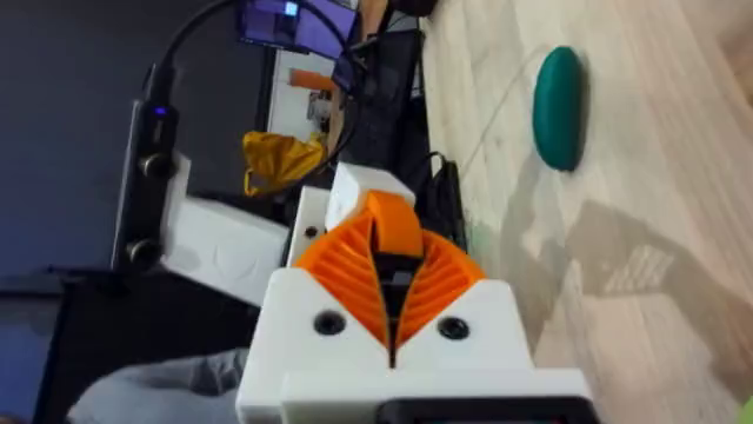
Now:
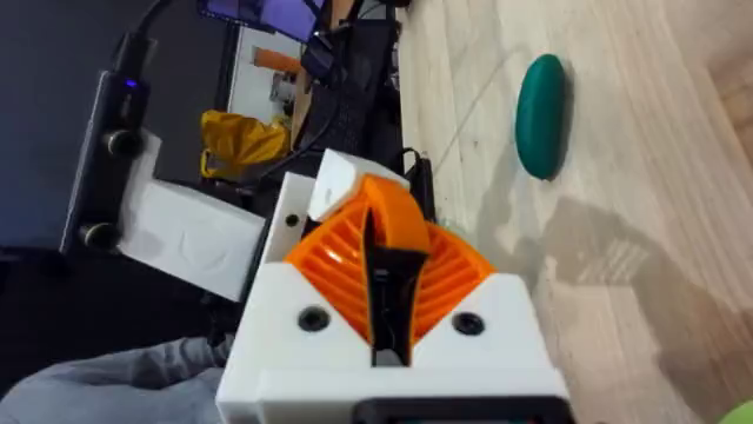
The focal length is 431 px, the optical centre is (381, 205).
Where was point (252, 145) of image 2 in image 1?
[291, 163]
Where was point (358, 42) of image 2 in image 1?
[385, 55]
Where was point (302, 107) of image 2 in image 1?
[338, 123]
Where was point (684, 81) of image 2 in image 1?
[697, 61]
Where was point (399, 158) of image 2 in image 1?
[425, 163]
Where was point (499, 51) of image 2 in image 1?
[518, 49]
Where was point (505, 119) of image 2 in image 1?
[525, 116]
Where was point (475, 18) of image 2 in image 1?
[493, 19]
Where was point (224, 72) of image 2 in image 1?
[263, 95]
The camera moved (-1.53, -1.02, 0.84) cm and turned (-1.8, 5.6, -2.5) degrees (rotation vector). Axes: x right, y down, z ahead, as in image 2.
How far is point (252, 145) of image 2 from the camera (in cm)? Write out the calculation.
In image 1: (291, 163)
Lens distortion: small
Corrected for the turn = (291, 163) rotated by (1.8, -5.6, 2.5) degrees = (248, 143)
Shift in x = 248 − 252 = -4 px, too small to triangulate
Depth by eye ≈ 165.9 cm
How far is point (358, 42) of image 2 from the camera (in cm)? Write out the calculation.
In image 1: (385, 55)
Lens distortion: small
Corrected for the turn = (385, 55) rotated by (1.8, -5.6, 2.5) degrees = (350, 39)
Shift in x = 350 − 358 = -8 px, too small to triangulate
Depth by eye ≈ 77.0 cm
